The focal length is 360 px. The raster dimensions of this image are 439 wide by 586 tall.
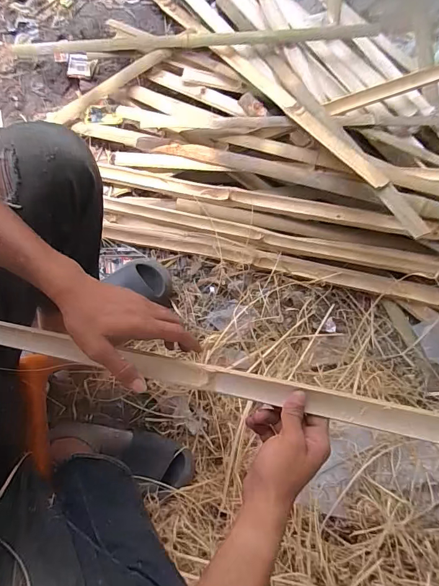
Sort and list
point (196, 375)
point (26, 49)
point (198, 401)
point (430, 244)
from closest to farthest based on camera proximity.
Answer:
point (196, 375)
point (198, 401)
point (430, 244)
point (26, 49)

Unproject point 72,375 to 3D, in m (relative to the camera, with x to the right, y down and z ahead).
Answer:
(-0.331, 0.185, 0.763)

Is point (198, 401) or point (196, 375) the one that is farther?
point (198, 401)

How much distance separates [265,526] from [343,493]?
0.396 meters

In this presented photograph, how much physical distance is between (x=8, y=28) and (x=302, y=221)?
0.959 metres

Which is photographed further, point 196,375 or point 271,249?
point 271,249

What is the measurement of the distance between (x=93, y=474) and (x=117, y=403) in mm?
213

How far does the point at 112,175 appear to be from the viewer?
2.879 feet

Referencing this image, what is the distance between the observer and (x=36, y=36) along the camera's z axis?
0.953 meters

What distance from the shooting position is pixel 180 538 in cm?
64.5

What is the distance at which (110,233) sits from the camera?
33.45 inches

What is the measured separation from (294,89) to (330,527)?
918 mm

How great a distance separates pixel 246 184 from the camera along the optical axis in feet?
2.848

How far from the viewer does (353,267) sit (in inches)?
33.92

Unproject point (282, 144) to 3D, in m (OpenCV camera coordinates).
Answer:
(0.132, -0.331, 0.862)

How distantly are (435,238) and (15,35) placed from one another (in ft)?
3.837

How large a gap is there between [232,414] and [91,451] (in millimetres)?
283

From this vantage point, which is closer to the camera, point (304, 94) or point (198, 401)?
point (198, 401)

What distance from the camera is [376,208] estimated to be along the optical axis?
0.834m

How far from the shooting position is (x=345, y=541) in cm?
65.3

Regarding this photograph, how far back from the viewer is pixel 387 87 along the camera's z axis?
868 millimetres

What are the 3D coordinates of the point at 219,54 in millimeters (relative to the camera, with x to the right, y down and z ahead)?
(-10, -596, 951)

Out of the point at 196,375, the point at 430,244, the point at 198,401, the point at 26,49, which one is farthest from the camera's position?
the point at 26,49
